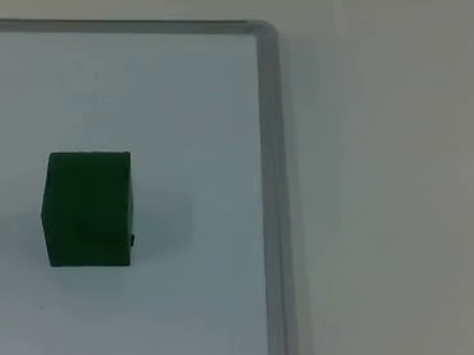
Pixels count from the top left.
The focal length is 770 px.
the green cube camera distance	17.3 in
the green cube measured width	2.0 in
